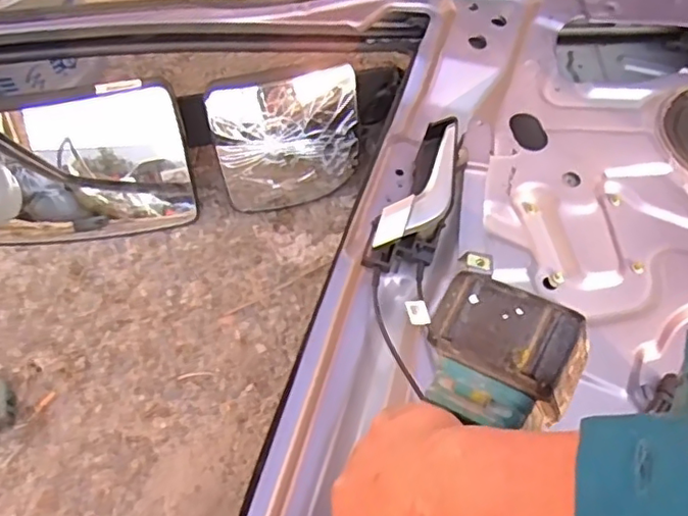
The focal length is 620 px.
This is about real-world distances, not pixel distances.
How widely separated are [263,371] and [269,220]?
23.5 centimetres

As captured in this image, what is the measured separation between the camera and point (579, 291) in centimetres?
65.6

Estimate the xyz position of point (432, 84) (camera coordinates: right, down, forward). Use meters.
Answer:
(0.114, -0.224, 0.805)

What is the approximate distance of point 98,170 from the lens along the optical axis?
4.673 ft

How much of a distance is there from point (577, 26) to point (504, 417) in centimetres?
69.1

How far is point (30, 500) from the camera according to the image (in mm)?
723

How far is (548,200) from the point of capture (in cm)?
69.2

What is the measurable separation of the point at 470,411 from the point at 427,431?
0.041m

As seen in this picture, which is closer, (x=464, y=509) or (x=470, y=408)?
(x=464, y=509)

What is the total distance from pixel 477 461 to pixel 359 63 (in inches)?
36.40

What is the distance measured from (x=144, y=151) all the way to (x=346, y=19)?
0.711 meters

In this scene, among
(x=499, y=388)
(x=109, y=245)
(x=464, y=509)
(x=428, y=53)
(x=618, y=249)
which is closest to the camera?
(x=464, y=509)

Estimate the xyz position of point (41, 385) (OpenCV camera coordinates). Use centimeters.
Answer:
(-38.5, 16.3, 79.3)

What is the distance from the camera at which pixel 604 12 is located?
0.863 metres

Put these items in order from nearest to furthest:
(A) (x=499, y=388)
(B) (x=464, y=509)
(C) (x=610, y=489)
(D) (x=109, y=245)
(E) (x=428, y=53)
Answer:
1. (C) (x=610, y=489)
2. (B) (x=464, y=509)
3. (A) (x=499, y=388)
4. (E) (x=428, y=53)
5. (D) (x=109, y=245)

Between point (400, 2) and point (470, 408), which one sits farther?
point (400, 2)

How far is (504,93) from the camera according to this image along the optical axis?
0.775 m

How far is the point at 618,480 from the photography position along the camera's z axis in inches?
8.91

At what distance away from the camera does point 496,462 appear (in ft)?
0.868

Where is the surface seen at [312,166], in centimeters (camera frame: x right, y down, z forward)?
(-4.4, -13.0, 88.5)

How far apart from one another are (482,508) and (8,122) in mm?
1345

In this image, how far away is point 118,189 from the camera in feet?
4.468

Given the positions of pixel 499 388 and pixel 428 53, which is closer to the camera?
pixel 499 388
